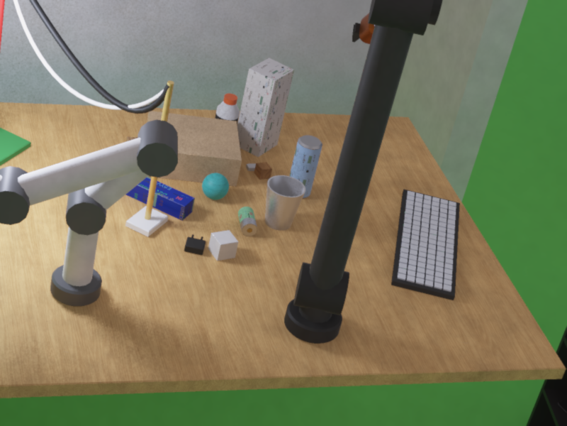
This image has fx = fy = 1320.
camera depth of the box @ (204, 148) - 284 centimetres.
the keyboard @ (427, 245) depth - 279 centimetres.
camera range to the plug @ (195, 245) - 263 centimetres.
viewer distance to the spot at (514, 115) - 549 centimetres.
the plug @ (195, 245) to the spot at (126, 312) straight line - 25 centimetres.
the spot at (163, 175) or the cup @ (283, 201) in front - The spot at (163, 175).
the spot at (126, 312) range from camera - 244 centimetres.
